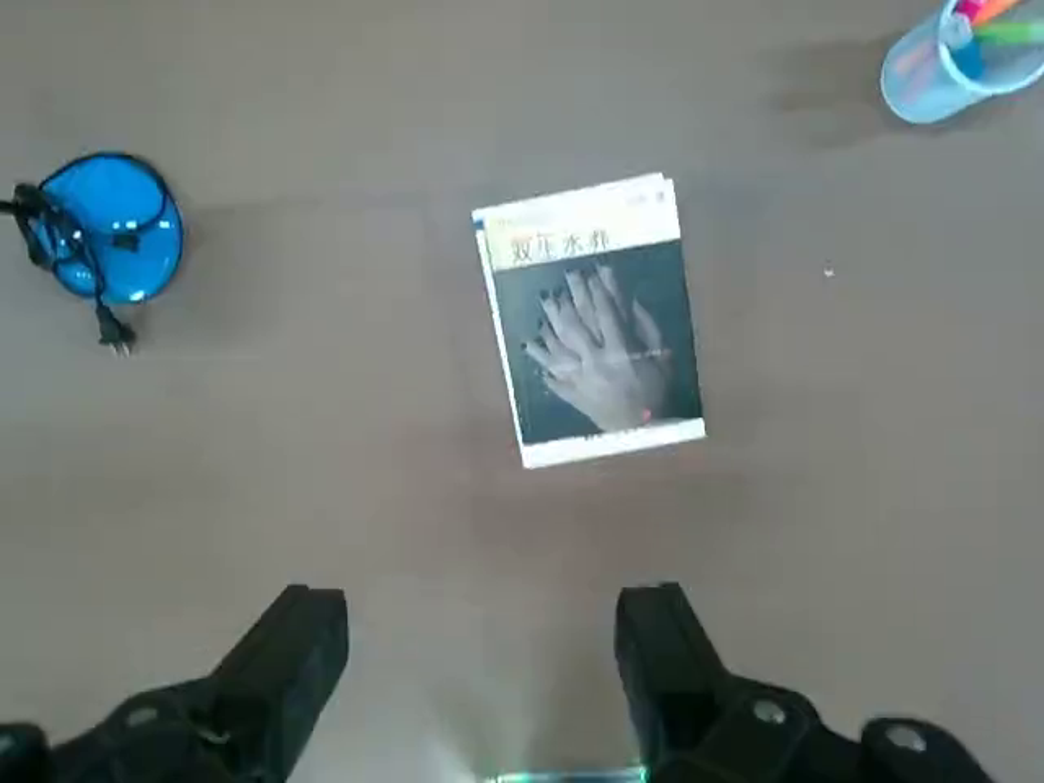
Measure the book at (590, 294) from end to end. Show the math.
Real size ~ 23.7 cm
Opposite edges: (570, 192), (623, 452)
Size in pixels = sqrt((623 - 570)**2 + (452 - 192)**2) = 265 px
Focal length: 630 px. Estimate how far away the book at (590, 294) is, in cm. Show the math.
Distance = focal length * real size / size in pixels = 630 * 23.7 / 265 = 56.3 cm
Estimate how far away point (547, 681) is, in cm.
67.8
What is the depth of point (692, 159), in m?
0.582
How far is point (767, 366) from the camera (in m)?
0.612
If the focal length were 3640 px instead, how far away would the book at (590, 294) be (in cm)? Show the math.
Distance = focal length * real size / size in pixels = 3640 * 23.7 / 265 = 325.5 cm
